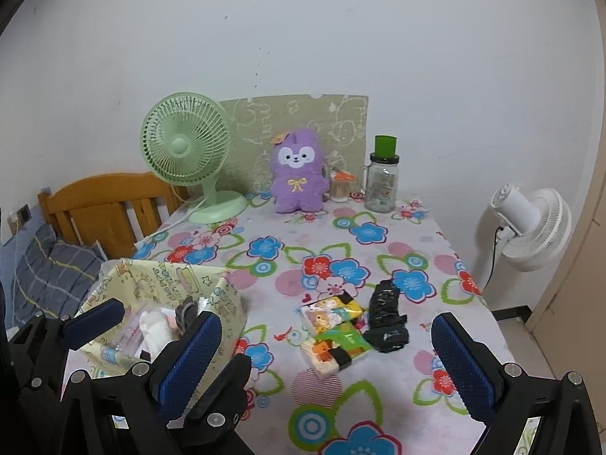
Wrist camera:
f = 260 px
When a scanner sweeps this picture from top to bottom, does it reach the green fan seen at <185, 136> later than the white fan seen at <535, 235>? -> no
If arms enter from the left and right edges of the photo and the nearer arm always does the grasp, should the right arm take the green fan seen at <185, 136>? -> no
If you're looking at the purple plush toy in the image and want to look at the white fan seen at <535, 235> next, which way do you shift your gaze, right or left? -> right
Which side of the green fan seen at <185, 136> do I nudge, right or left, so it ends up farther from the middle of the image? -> right
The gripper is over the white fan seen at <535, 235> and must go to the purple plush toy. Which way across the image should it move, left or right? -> left
